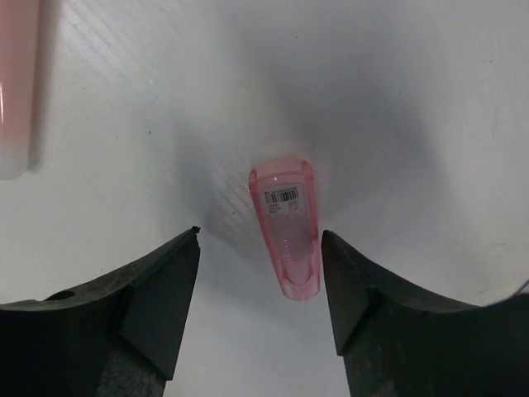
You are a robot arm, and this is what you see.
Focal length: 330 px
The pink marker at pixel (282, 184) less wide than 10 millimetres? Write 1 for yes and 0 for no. 0
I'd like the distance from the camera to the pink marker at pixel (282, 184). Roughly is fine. 13 centimetres.
